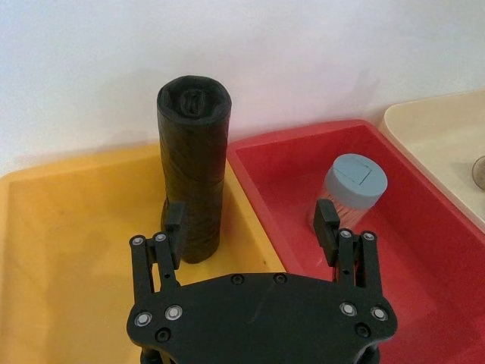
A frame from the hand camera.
Prompt: In the real world, how wide is the garbage bag near <193, 171>? In cm, please.
Response: Around 4.1 cm.

